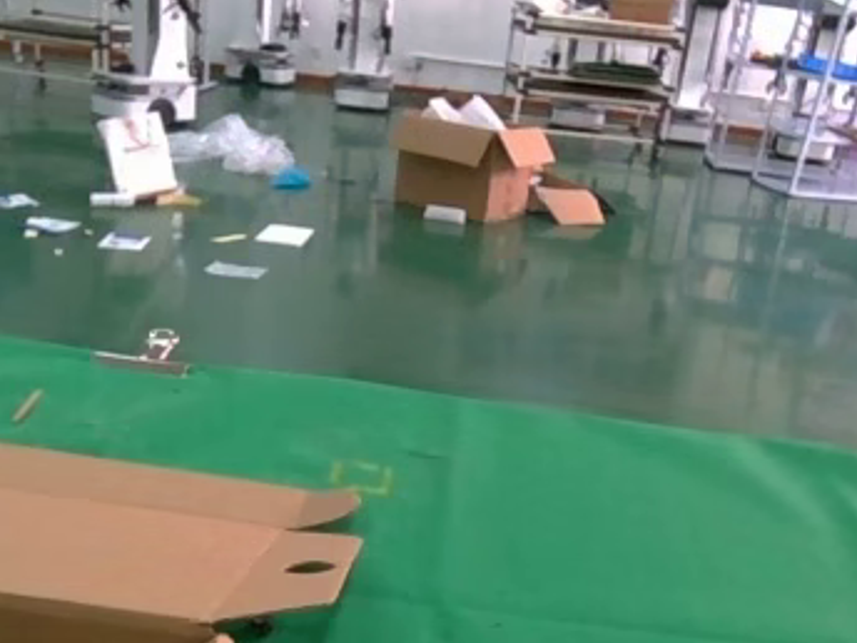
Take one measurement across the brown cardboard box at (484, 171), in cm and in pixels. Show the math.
True size ≈ 57.0 cm
Endpoints: (400, 161), (531, 178)
Apparent size = √((531 − 400)² + (178 − 161)²) = 132 px
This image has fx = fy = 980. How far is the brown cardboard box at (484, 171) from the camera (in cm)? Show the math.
Distance from the camera = focal length × true size ÷ apparent size = 980 × 57.0 ÷ 132 = 423.2 cm
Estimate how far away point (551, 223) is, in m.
4.259
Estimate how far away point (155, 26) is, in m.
5.207
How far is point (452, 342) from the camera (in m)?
2.968
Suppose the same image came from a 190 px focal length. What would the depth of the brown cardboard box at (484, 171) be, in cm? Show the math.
Distance from the camera = focal length × true size ÷ apparent size = 190 × 57.0 ÷ 132 = 82.0 cm
